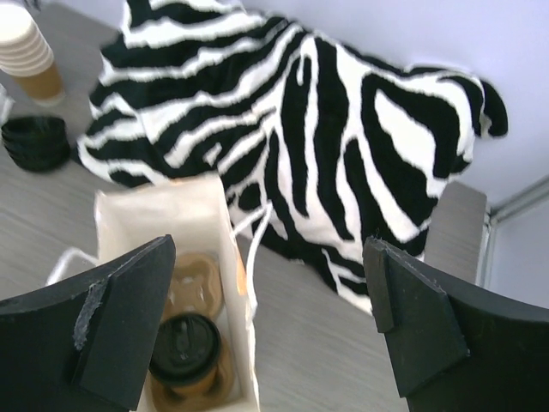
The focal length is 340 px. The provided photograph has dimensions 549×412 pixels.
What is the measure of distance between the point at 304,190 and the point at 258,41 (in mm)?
237

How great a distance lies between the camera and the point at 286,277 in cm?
57.5

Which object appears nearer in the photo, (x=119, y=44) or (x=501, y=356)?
(x=501, y=356)

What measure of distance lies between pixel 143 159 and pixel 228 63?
0.714 ft

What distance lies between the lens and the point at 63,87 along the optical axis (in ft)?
2.161

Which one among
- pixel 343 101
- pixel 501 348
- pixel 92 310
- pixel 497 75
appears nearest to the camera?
pixel 501 348

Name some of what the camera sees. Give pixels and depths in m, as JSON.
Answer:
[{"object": "takeout coffee", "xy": [184, 348], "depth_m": 0.391}, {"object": "open paper bag", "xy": [215, 215], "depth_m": 0.391}, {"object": "brown pulp carrier", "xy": [193, 278], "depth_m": 0.533}]

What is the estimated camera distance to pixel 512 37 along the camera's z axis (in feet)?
1.557

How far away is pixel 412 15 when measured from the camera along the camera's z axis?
1.656ft

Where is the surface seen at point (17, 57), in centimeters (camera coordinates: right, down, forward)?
(-42.4, -24.4, 54.6)

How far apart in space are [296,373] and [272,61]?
473mm

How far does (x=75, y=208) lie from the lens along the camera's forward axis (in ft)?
1.879

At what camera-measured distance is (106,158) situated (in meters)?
0.588

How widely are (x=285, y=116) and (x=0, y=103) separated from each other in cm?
56.3

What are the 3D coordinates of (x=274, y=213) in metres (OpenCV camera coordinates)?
(-0.001, 0.012, 0.531)

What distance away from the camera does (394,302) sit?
0.119 m

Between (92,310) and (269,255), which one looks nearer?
(92,310)

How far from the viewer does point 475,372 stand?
70mm
